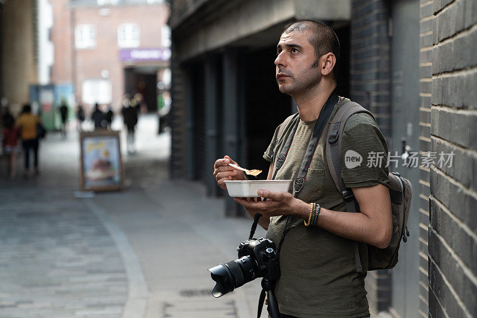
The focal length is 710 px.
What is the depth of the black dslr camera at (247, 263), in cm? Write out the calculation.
Edge pixels: (210, 274), (277, 257)
Real size: about 27.3 cm
Size in pixels = sqrt((277 - 210)^2 + (274 - 257)^2) = 69 px
Distance from the camera = focal length * real size / size in pixels = 710 * 27.3 / 69 = 280.9 cm
